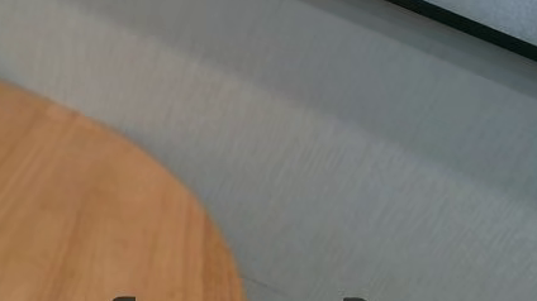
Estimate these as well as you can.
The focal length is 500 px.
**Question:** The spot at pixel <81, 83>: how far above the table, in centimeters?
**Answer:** It's 3.4cm up.

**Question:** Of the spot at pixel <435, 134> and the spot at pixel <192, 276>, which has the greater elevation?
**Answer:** It's the spot at pixel <435, 134>.

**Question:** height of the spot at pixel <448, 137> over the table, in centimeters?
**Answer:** It's 13.8cm up.

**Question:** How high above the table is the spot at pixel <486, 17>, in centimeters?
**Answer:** It's 25.0cm up.

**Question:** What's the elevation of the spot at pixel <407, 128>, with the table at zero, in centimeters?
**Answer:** Its height is 13.1cm.

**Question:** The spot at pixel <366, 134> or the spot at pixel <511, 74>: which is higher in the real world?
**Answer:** The spot at pixel <511, 74> is higher.

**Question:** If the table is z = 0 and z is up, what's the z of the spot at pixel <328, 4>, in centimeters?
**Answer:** Its height is 21.0cm.

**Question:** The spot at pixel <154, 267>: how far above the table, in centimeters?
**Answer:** Its height is 0.0cm.

